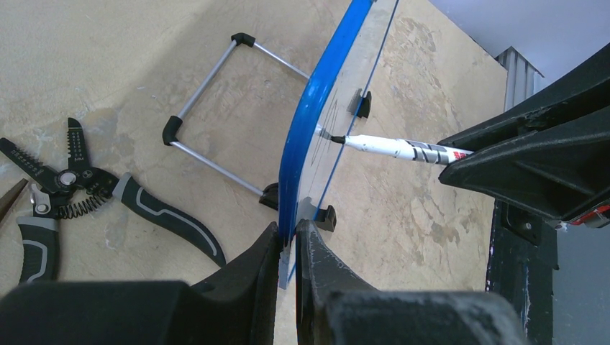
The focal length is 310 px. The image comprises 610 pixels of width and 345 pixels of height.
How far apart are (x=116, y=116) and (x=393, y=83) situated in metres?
0.330

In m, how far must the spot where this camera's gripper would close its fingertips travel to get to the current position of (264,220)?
0.129

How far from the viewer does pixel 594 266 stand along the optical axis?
474 mm

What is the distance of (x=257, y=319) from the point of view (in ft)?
0.192

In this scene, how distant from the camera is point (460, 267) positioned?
1.190 feet

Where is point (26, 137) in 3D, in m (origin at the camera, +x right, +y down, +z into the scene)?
(-0.206, -0.027, 0.222)

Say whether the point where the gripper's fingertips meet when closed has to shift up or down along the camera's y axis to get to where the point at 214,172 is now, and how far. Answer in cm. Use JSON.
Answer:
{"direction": "up", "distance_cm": 2.7}

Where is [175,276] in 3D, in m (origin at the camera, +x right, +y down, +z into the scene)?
(-0.101, 0.076, 0.231)

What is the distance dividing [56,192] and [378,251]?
0.278m

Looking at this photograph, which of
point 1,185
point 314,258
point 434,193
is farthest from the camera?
point 434,193

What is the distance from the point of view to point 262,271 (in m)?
0.085

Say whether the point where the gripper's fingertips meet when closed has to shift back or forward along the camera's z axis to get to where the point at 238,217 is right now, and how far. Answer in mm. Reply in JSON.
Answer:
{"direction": "forward", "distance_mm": 121}

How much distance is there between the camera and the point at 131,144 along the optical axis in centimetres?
25.1

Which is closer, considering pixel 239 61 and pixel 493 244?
pixel 239 61

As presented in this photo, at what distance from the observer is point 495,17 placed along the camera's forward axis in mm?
573

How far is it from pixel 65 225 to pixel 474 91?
559 millimetres

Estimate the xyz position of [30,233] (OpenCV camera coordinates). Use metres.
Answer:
(-0.182, 0.038, 0.199)

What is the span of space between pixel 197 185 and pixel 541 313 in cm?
44.0

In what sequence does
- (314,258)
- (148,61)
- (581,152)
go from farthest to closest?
(148,61), (581,152), (314,258)

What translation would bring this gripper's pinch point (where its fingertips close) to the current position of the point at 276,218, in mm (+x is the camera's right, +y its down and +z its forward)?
(-23, 16, 138)

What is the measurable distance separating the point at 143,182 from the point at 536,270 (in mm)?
485

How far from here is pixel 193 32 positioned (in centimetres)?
31.1

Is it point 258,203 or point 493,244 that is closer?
point 258,203

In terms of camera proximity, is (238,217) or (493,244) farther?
(493,244)

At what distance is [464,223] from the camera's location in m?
0.391

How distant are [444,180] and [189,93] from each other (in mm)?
235

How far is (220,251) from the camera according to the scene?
24.8 cm
